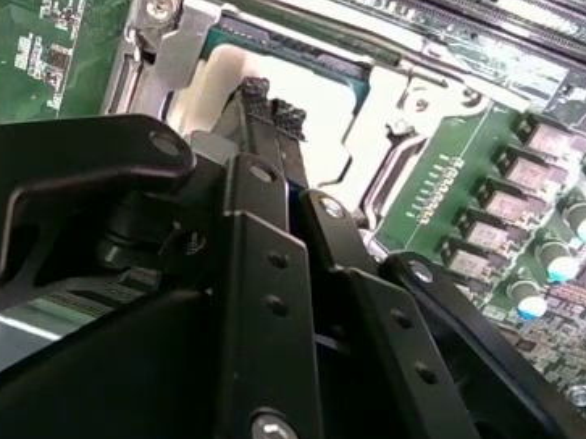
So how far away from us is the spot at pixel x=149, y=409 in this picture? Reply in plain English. Judging by eye, the spot at pixel x=149, y=409 is 0.069 meters from the camera.
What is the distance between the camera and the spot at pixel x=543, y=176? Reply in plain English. The distance from the camera to the spot at pixel x=543, y=176 comes out to 0.174 meters.
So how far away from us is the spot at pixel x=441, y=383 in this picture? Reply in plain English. The spot at pixel x=441, y=383 lies at roughly 0.088 meters from the camera.
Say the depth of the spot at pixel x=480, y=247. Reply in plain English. Along the camera's viewing axis, the spot at pixel x=480, y=247 is 0.189 meters out.
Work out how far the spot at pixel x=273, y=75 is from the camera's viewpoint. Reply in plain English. The estimated depth of the spot at pixel x=273, y=75 from the camera is 0.158 meters.
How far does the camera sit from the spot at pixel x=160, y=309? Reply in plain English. The photo places the spot at pixel x=160, y=309 at a depth of 0.084 meters.
